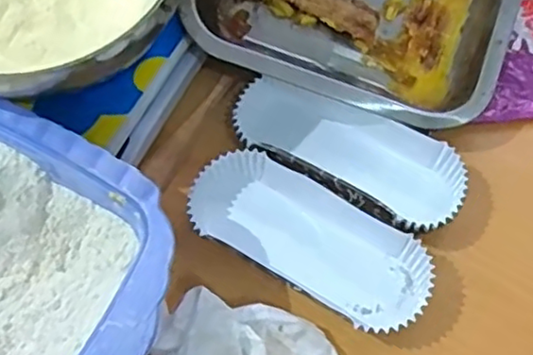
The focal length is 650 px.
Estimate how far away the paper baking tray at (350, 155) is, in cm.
40.5
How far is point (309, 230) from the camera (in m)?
0.374
